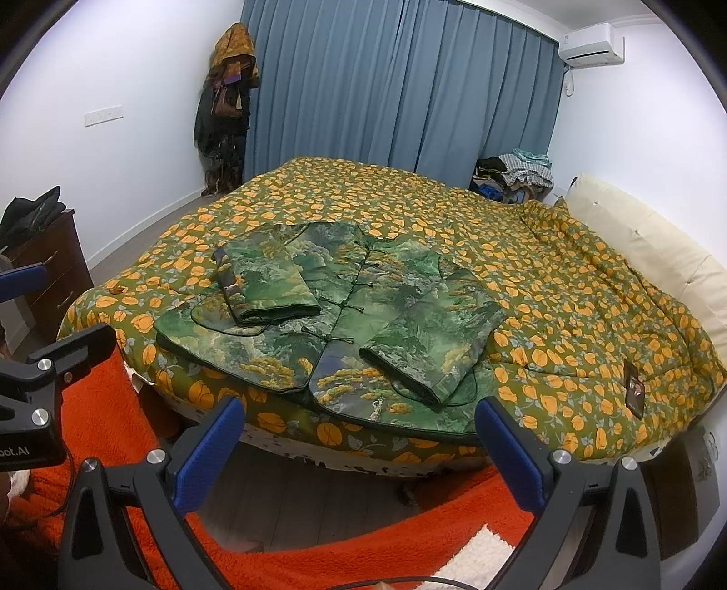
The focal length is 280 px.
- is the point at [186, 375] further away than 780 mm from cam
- No
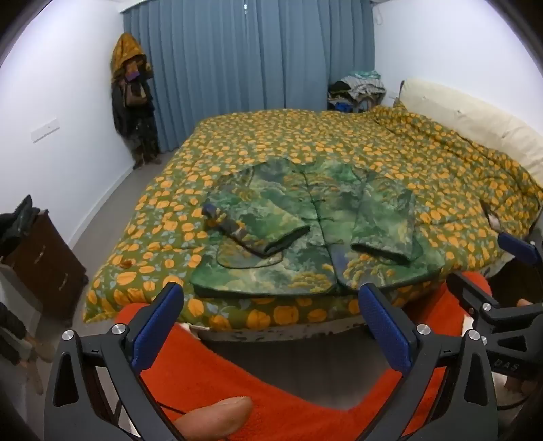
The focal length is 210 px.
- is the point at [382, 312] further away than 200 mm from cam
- No
